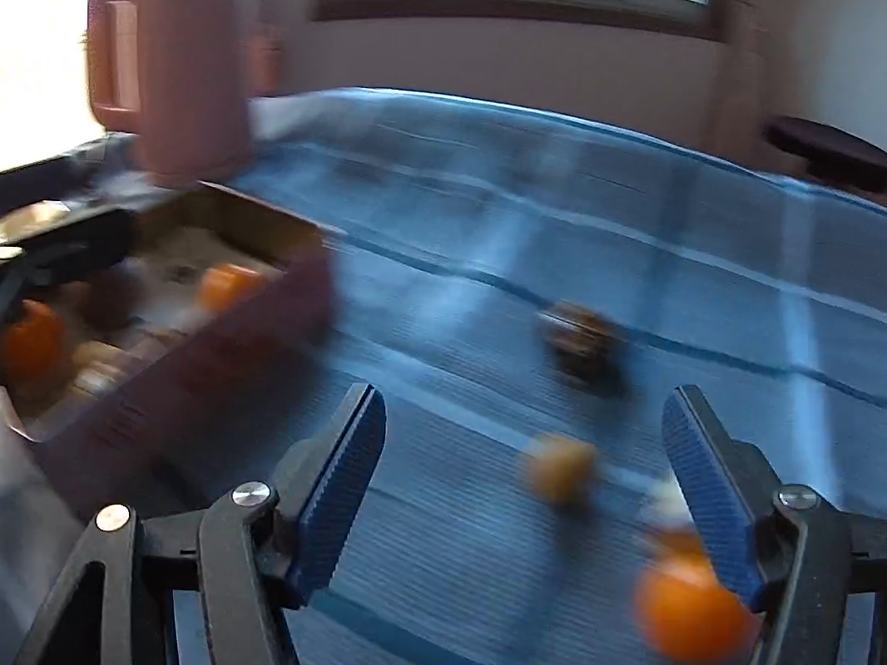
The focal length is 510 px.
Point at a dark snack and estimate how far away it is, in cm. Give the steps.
Location: (582, 340)
Edge pixels: (548, 310), (607, 369)
Span in the image = sqrt((607 - 548)**2 + (369 - 310)**2) = 83 px
True span ~ 4.3 cm
Distance from the camera = focal length * true span / span in the image = 510 * 4.3 / 83 = 26.4 cm
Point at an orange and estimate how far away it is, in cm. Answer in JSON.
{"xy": [692, 622], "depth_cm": 12.0}
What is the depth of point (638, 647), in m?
0.133
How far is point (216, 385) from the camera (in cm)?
20.3
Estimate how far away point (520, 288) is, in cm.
31.3
